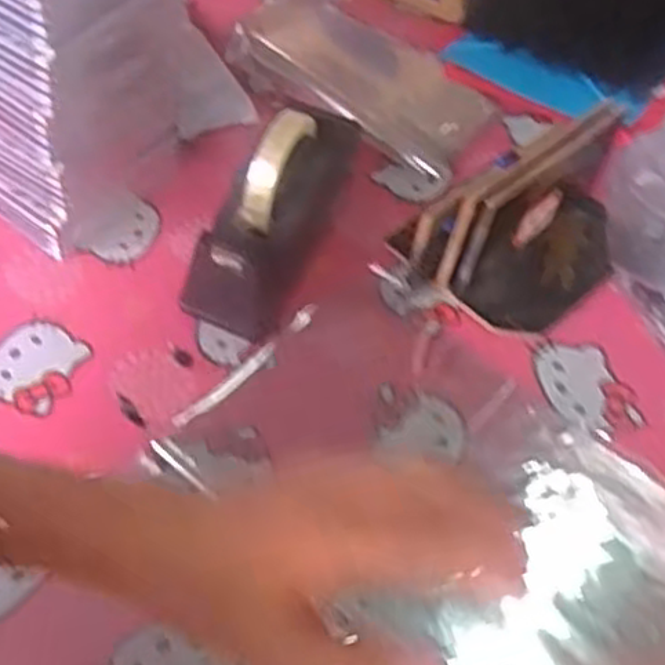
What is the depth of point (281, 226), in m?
0.712
